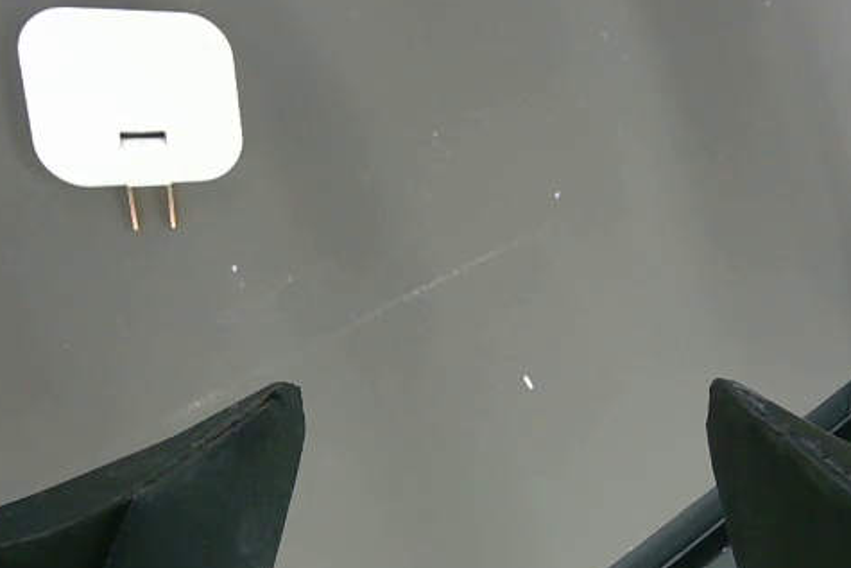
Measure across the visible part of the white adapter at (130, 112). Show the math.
True span ≈ 7.3 cm
Edges: (126, 11), (136, 228)
Span in pixels = √((136 - 126)² + (228 - 11)²) = 217 px
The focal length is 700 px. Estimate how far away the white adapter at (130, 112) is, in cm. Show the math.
Depth = focal length × true span / span in pixels = 700 × 7.3 / 217 = 23.5 cm
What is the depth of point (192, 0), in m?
0.252
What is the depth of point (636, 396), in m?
0.369
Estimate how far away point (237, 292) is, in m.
0.271
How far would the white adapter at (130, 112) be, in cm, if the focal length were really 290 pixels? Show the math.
Depth = focal length × true span / span in pixels = 290 × 7.3 / 217 = 9.8 cm
